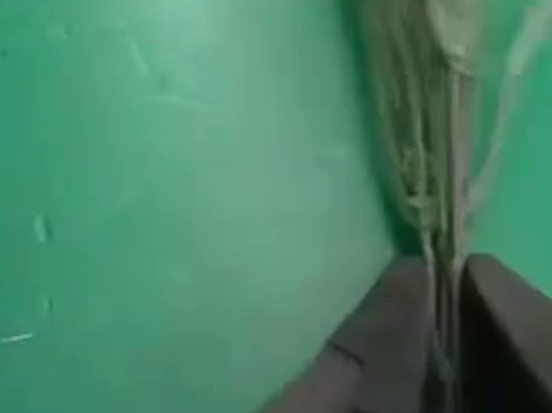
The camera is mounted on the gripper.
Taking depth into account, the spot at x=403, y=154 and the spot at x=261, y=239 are 1.1 inches apart.
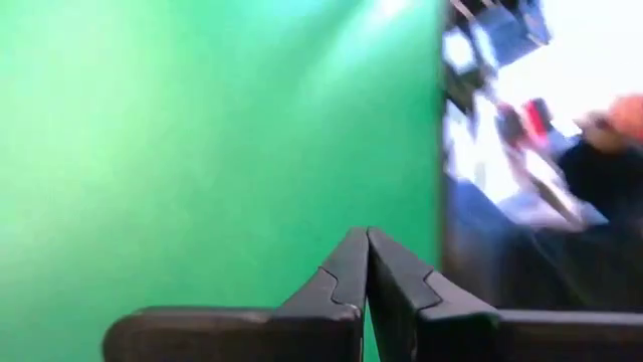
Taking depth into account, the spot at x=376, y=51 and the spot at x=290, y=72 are 5.3 inches apart.
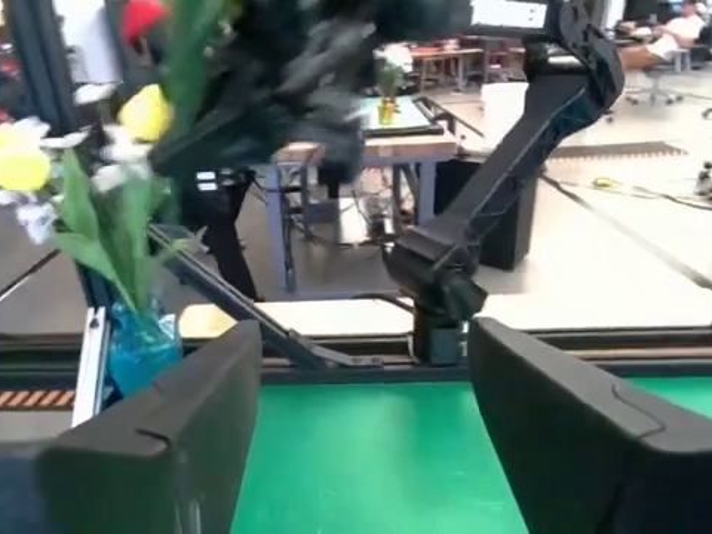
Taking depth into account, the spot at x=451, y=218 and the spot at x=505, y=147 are 3.7 inches apart.
